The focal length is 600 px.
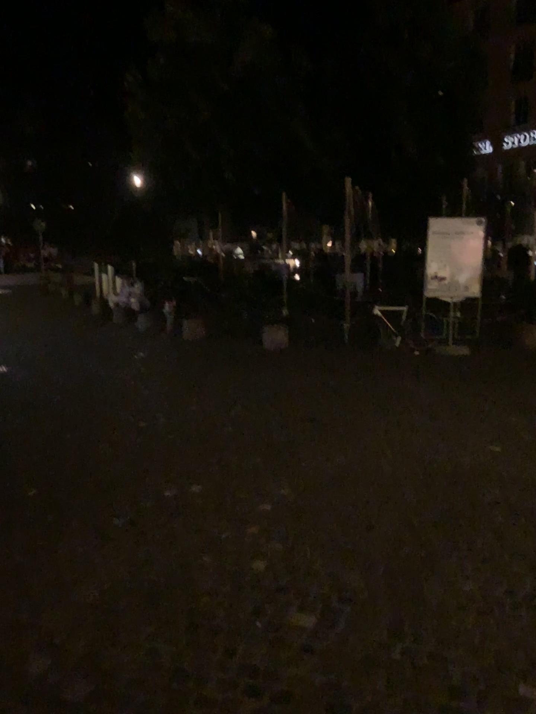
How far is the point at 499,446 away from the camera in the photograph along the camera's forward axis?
4.84 metres

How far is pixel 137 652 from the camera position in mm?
2541

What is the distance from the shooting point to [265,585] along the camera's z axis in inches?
120

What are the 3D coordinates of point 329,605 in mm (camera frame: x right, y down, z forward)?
(300, 1228, 2865)

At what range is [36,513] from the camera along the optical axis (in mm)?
4066

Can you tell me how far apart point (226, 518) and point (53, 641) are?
4.67 ft

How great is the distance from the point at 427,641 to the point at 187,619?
108 cm

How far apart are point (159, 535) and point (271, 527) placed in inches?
27.2

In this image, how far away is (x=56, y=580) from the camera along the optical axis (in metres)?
3.19

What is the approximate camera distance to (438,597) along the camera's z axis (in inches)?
115

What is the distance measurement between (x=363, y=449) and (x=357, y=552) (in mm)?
1656

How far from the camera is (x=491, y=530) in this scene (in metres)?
3.58

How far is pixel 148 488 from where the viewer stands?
174 inches

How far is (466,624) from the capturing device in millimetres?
2701

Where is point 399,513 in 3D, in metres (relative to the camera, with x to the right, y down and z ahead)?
(0.85, 1.06, 3.85)

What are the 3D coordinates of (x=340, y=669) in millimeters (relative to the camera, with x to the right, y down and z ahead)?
(298, 1294, 2414)
